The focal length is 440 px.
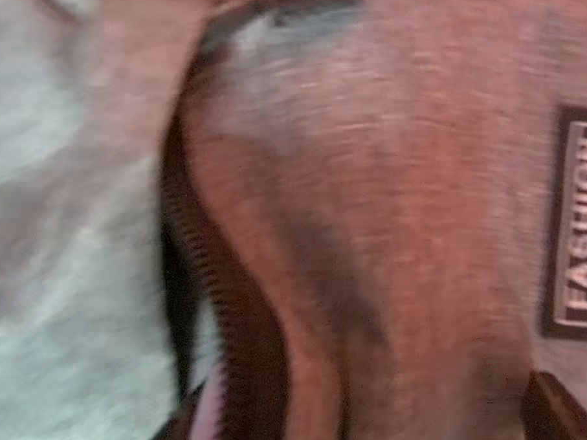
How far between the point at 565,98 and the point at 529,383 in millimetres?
62

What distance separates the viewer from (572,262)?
0.306 feet

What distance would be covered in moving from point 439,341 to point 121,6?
9.3 cm

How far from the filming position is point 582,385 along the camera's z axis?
0.317ft

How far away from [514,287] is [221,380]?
64mm

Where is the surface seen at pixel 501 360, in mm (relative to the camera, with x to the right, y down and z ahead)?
(48, 30, 97)

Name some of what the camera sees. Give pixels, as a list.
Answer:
- black zip (230, 244)

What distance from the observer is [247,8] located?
0.091 metres

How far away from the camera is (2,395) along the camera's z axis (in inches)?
4.01

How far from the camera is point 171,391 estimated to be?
0.100 meters

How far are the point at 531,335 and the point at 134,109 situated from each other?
9.7 cm

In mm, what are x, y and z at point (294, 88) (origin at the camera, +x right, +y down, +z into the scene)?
(0, -26, 92)

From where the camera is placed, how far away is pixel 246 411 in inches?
3.32

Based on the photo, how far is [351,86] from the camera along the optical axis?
0.298 feet

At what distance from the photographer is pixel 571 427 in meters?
0.073
